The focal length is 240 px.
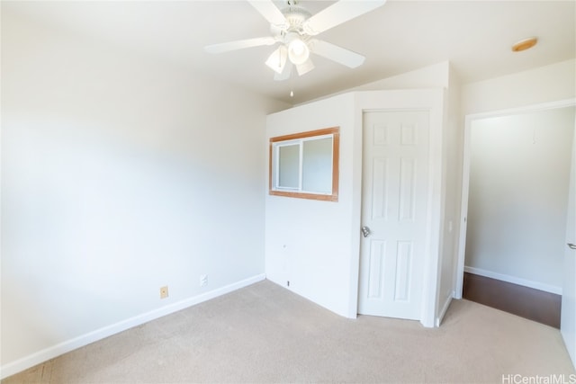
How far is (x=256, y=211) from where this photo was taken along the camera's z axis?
132 inches

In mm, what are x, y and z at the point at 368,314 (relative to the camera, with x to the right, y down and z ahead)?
(853, 1296, 2574)

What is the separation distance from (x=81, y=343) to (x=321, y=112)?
3.11 meters

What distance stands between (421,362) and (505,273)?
2.61 meters

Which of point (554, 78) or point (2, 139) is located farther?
point (554, 78)

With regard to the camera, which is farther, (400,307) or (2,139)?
(400,307)

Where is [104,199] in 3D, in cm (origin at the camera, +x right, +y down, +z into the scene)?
(-162, 6, 215)

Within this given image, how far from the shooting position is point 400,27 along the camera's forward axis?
70.8 inches

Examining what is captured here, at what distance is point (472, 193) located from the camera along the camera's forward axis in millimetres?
3777

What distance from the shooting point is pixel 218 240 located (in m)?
2.96

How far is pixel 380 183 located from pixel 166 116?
228 centimetres

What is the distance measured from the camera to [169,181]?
8.29 feet

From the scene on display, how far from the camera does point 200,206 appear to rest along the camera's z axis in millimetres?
2779

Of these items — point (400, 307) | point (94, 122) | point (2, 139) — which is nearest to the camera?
point (2, 139)

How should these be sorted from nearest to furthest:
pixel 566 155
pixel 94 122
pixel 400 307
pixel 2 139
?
pixel 2 139, pixel 94 122, pixel 400 307, pixel 566 155

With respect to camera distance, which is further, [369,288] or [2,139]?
[369,288]

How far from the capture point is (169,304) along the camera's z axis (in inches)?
103

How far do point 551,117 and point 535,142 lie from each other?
0.33 meters

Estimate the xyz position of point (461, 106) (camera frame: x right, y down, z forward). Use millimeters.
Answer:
(1999, -986, 2805)

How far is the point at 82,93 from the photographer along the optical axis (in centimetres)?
202

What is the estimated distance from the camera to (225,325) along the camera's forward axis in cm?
239

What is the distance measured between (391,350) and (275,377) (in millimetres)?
997

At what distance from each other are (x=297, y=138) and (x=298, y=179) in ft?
1.68
